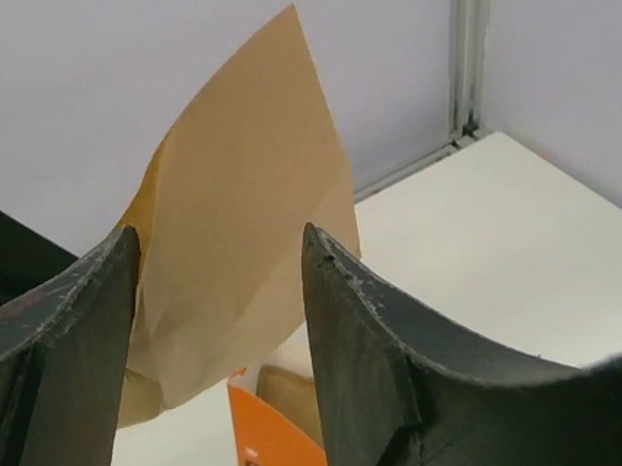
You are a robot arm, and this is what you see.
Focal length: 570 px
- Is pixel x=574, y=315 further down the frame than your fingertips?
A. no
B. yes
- B. yes
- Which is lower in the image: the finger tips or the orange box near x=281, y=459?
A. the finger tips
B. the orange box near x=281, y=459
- B. the orange box near x=281, y=459
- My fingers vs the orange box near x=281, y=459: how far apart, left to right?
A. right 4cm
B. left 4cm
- A. right 4cm
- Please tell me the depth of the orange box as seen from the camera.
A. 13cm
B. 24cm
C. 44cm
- C. 44cm
